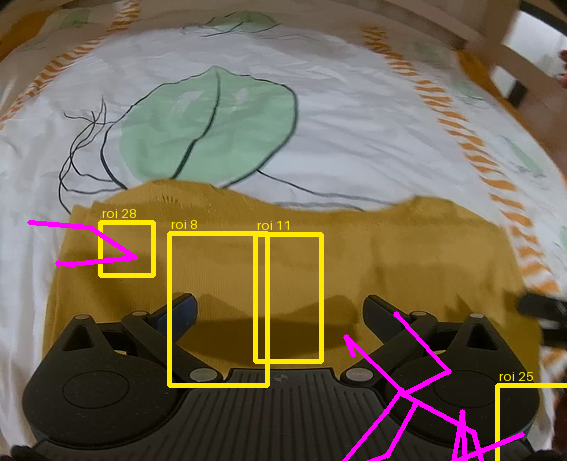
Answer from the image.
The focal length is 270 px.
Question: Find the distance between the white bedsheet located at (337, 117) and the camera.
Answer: Approximately 0.282 meters

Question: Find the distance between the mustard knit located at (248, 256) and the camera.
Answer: Approximately 0.167 meters

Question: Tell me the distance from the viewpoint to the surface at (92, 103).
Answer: Approximately 0.262 meters

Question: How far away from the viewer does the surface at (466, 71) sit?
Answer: Approximately 0.608 meters

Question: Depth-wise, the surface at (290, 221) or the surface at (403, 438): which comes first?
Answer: The surface at (403, 438)

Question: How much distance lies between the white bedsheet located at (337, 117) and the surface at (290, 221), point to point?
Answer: Approximately 0.172 meters

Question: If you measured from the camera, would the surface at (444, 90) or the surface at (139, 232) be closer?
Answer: The surface at (139, 232)

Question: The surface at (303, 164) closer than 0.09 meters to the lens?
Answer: Nope

